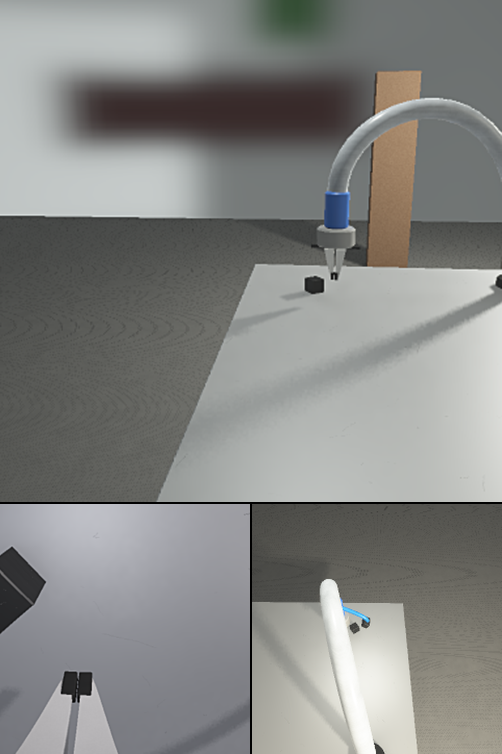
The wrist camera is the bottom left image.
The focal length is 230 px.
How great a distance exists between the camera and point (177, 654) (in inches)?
7.04

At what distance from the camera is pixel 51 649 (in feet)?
0.542

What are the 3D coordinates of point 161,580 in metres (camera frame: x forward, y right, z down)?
(0.142, 0.023, -0.030)

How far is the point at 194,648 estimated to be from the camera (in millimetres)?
177

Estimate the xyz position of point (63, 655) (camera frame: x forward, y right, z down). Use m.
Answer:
(0.170, -0.047, 0.021)

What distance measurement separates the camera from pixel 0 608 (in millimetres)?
108

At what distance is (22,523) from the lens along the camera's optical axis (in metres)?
0.112

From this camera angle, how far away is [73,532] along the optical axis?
0.119 m

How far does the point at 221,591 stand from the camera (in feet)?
0.492

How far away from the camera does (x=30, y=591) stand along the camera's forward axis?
113 mm

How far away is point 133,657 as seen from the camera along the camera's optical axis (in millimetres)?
176

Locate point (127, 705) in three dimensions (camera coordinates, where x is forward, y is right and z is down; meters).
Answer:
(0.211, 0.003, 0.073)
